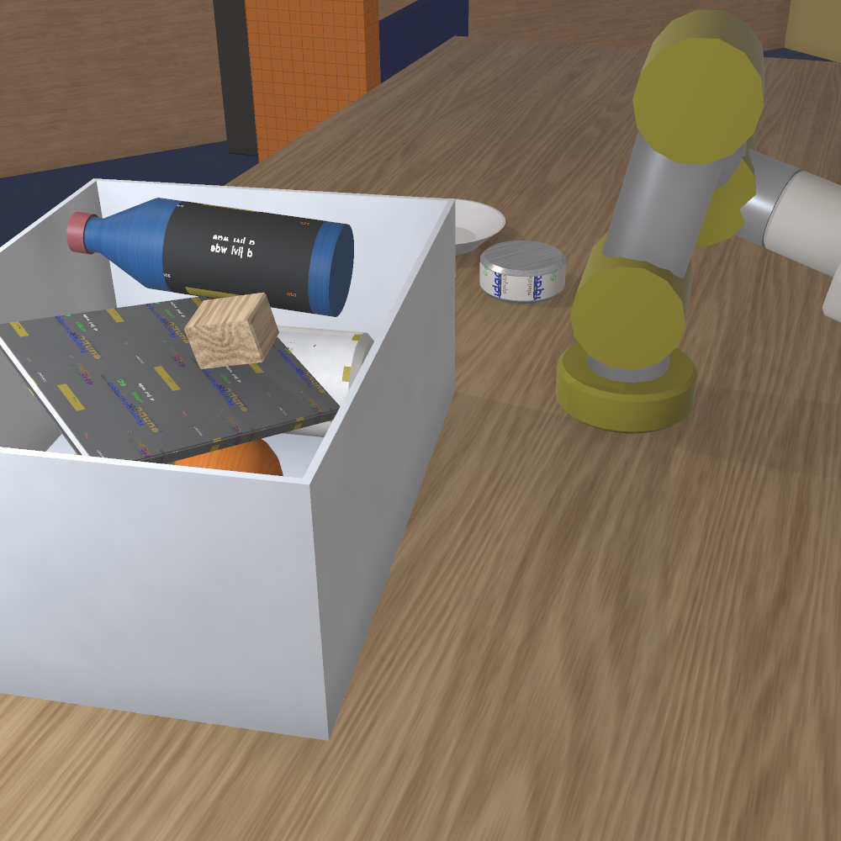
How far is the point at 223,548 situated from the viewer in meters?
0.575

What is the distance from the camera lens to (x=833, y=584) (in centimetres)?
74.2

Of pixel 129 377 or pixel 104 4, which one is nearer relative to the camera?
pixel 129 377

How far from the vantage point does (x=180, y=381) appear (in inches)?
29.69

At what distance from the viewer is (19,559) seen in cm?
60.8

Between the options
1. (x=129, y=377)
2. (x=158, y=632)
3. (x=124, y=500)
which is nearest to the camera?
(x=124, y=500)

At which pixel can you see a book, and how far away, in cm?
(156, 384), 74.2 cm

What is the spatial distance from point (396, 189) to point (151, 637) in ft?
2.925

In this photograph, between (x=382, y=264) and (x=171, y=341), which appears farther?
(x=382, y=264)

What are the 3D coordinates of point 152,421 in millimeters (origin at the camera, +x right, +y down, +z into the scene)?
(-167, 1, 714)

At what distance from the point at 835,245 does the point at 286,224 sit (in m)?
0.412

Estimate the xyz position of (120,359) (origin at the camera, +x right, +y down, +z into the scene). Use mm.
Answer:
(-196, -40, 746)

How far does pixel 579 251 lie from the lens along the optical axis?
122.7 cm

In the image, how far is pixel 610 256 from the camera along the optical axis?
86.9cm

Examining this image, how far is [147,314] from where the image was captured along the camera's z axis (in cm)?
79.3

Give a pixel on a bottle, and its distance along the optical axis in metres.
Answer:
(224, 252), 0.802 metres

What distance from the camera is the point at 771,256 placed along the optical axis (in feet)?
3.971

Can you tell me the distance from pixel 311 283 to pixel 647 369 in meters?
0.280

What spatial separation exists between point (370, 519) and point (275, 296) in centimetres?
20.7
